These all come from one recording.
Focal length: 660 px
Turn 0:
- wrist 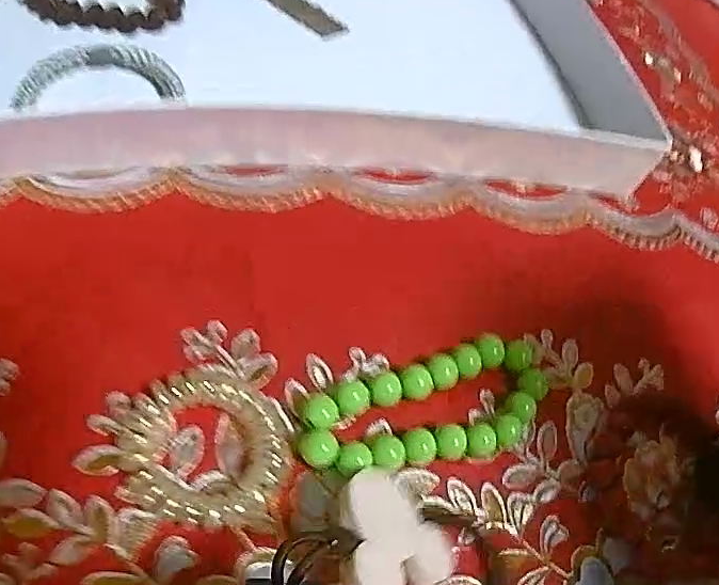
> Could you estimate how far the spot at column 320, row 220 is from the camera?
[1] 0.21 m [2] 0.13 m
1
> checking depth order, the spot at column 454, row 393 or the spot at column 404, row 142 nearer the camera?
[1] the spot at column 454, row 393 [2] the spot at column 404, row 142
1
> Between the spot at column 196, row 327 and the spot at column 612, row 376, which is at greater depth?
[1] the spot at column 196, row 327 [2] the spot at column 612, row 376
2
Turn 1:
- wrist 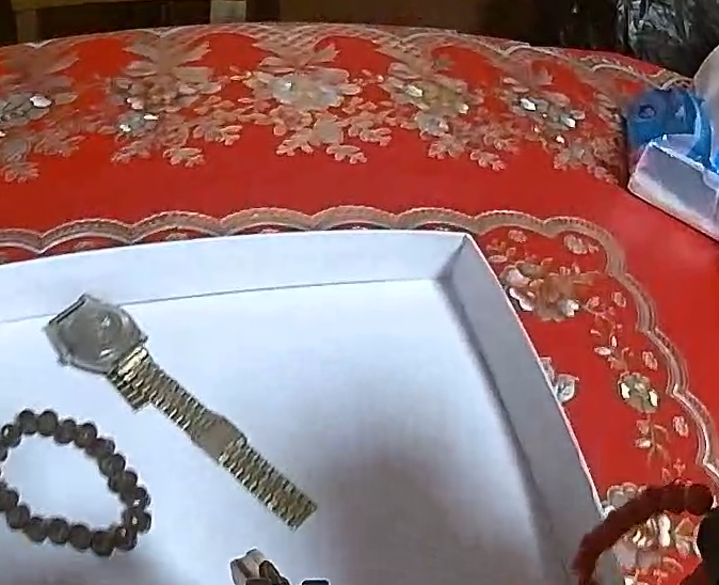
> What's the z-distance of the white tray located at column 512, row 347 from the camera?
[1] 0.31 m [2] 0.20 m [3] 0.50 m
1
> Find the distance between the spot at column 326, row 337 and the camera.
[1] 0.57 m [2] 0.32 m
2
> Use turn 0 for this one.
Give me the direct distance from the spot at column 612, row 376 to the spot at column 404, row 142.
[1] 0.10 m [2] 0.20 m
1
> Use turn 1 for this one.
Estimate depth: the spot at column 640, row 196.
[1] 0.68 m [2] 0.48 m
2
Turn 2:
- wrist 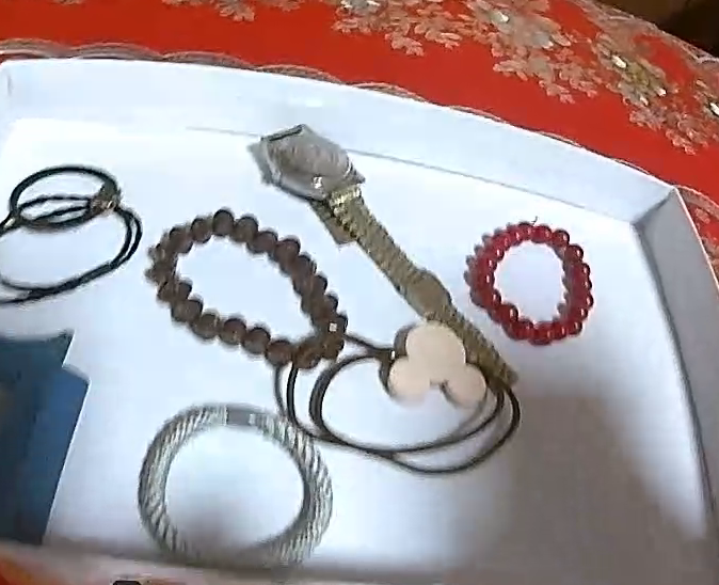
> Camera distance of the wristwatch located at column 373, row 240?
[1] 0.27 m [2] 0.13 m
1
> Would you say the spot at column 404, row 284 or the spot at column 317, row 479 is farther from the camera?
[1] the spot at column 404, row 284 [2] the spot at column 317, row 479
1
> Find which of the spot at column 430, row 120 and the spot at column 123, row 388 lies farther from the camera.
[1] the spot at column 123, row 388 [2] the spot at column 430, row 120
2
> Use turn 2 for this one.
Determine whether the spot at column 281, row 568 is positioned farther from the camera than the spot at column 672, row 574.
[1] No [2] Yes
1
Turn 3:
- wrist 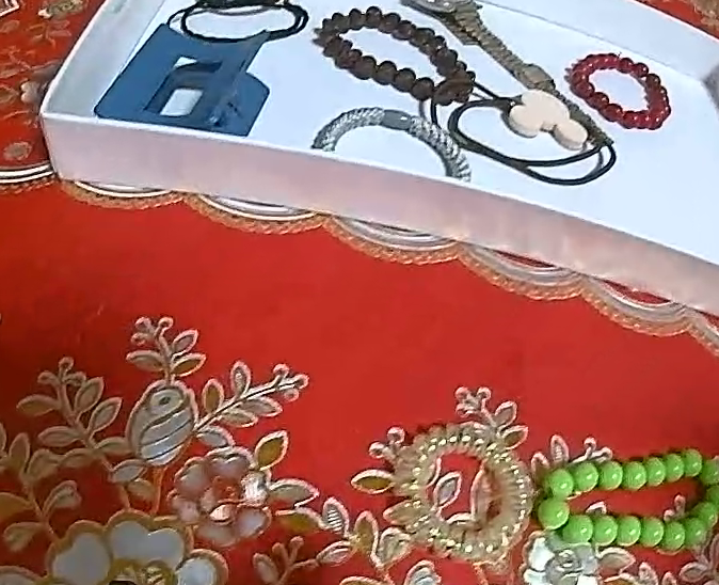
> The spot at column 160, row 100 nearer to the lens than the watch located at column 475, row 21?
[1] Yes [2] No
1
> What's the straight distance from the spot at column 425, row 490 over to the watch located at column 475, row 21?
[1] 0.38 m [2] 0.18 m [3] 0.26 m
3
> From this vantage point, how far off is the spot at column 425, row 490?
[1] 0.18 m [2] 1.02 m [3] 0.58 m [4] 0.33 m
1
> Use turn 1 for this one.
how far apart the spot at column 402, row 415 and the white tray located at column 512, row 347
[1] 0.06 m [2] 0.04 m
1
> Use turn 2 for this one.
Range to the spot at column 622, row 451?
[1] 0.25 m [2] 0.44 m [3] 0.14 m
1
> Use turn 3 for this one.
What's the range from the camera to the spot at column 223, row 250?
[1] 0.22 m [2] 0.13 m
1
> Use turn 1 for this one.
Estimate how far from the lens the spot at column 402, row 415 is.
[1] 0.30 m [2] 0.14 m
1
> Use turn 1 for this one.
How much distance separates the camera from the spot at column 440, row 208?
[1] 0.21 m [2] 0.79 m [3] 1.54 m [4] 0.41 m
4
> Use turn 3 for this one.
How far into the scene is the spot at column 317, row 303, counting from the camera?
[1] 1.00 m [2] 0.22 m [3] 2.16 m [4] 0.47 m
2
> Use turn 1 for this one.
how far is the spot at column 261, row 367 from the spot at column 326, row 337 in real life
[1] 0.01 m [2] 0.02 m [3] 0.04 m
3
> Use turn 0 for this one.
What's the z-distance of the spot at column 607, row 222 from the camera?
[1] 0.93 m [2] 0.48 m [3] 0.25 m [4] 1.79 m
3
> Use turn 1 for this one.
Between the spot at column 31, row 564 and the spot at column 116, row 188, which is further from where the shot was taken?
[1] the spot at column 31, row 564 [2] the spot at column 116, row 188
2
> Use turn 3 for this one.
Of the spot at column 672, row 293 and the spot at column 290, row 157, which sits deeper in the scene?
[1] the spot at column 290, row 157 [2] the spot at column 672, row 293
2
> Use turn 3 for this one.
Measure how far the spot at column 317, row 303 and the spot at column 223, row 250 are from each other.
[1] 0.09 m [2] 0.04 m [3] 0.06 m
2
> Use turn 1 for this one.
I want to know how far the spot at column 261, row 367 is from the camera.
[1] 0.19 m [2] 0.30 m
2
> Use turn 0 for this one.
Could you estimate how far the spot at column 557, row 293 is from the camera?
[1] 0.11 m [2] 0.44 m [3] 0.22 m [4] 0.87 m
3
